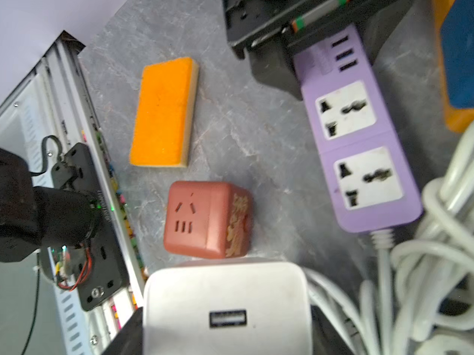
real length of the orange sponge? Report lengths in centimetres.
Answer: 11.3
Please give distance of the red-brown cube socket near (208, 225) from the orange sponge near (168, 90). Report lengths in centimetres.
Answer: 16.0
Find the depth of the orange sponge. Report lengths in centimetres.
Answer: 27.9
